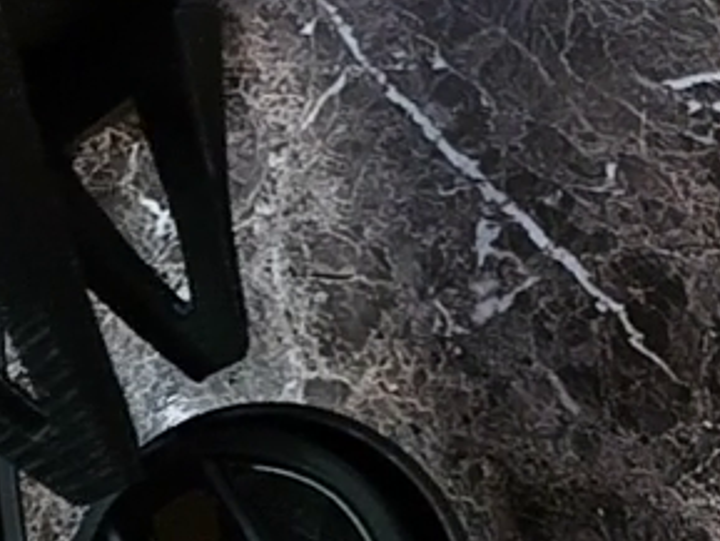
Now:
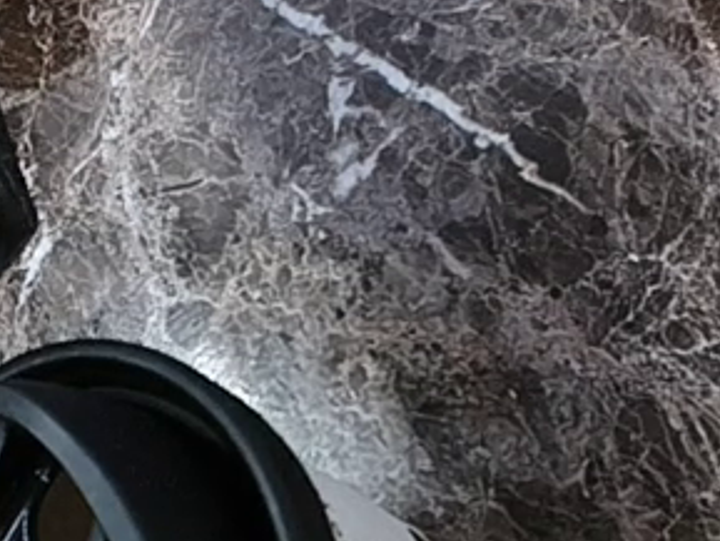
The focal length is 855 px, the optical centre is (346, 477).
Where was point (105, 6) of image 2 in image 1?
[268, 89]
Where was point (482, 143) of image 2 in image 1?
[601, 307]
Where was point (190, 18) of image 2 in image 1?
[353, 126]
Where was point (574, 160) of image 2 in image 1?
[672, 338]
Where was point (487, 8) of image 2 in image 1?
[619, 194]
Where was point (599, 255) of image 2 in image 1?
[681, 417]
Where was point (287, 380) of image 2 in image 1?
hidden
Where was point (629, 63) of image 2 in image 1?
out of view
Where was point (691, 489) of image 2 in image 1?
out of view
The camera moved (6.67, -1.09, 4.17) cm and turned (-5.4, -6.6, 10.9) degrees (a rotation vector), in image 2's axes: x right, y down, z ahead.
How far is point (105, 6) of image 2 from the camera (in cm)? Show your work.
In image 1: (268, 89)
Lens distortion: too large to triangulate
Depth by eye ~ 30.0 cm
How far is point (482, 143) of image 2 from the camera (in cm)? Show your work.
In image 1: (601, 307)
Lens distortion: too large to triangulate
Depth by eye ~ 22.1 cm
